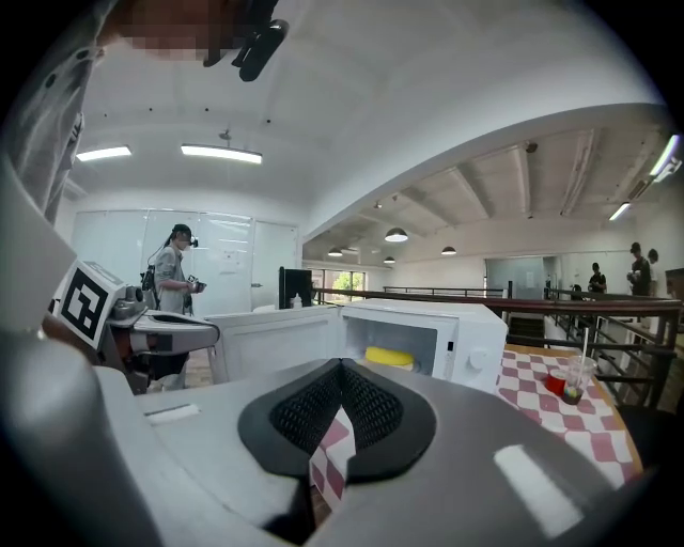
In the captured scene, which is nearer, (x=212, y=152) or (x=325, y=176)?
(x=212, y=152)

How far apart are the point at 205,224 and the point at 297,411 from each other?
3515 mm

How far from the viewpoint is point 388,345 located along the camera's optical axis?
666mm

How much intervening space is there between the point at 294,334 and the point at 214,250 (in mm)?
3116

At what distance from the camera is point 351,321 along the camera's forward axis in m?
0.536

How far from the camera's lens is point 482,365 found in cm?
23.2

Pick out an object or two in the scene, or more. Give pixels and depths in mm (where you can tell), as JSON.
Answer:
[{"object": "open microwave", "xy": [470, 337], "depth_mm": 258}, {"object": "person", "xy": [171, 272]}, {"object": "corn", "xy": [390, 358], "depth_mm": 473}]

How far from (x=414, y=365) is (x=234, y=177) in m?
3.770

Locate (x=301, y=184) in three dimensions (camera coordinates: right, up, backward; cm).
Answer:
(-88.4, 200.7, -317.2)

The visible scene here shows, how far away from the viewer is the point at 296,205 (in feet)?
10.484

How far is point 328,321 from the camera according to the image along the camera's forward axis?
18.35 inches

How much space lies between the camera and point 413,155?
1208mm

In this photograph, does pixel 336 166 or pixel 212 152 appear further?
pixel 336 166

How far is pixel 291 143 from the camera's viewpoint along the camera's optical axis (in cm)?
216.7

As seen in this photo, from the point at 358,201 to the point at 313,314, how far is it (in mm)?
1879

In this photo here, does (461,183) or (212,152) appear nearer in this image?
(212,152)

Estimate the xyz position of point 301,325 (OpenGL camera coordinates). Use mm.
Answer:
(-108, -129, -410)

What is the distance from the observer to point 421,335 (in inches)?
22.58
